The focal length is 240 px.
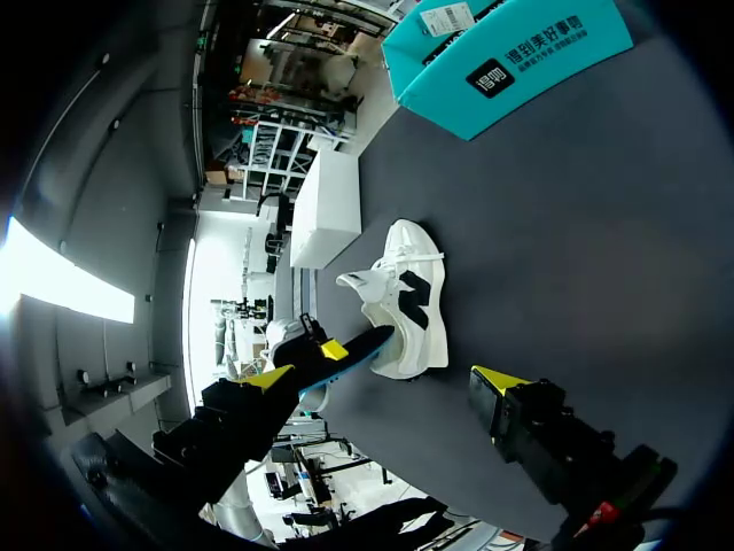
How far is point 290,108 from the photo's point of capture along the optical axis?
98.07 inches

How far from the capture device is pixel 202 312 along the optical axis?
369.9 centimetres

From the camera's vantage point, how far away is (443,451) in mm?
364

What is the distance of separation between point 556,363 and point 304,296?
1273mm

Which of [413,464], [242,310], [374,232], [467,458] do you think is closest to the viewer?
[467,458]

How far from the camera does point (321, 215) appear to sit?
632 mm

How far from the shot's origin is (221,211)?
407.3 centimetres

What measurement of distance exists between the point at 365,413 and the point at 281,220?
11.386 ft

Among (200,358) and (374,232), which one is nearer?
(374,232)

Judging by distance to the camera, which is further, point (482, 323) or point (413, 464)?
point (413, 464)

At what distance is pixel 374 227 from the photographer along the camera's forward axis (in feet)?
2.068

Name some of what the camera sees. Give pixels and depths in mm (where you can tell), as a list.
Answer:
- insole [353,350]: 340 mm
- shoe [411,293]: 385 mm
- teal shoebox [505,57]

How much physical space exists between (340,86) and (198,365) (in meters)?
6.143

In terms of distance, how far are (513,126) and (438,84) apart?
134 millimetres

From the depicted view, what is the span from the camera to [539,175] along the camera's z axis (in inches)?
9.92

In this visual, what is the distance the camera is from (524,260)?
0.915ft

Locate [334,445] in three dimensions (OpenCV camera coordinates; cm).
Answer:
(-58.8, 192.3, 232.5)

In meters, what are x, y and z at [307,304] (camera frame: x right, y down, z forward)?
(-0.413, 0.120, 1.256)
